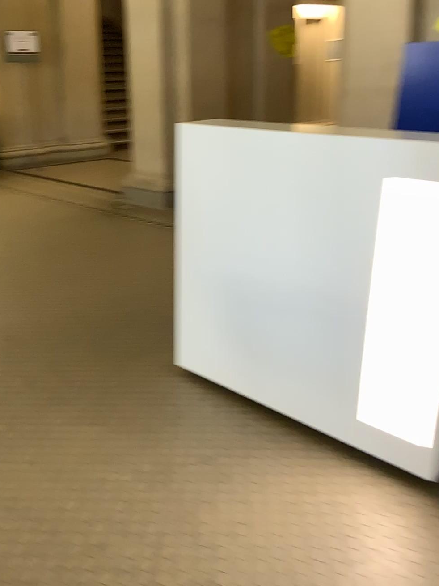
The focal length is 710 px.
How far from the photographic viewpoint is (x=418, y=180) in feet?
7.12

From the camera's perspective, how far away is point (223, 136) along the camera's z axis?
272cm

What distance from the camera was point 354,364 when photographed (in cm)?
257

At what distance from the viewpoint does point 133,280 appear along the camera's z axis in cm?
469

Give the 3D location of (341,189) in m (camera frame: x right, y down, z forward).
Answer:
(0.41, -0.35, 2.39)

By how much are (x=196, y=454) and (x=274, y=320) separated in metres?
0.58

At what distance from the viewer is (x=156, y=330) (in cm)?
385

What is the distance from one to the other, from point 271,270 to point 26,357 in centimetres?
145

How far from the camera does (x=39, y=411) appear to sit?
299 cm

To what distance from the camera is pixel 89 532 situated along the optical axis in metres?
2.26

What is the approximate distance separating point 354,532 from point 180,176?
4.93 feet

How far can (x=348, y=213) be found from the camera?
240 cm

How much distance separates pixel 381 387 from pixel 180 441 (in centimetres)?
79

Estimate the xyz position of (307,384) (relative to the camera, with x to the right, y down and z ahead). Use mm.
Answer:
(336, 347, 2777)

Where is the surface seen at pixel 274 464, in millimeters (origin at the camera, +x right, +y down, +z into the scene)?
(195, 612, 2619)

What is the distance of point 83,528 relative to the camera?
2.28 m
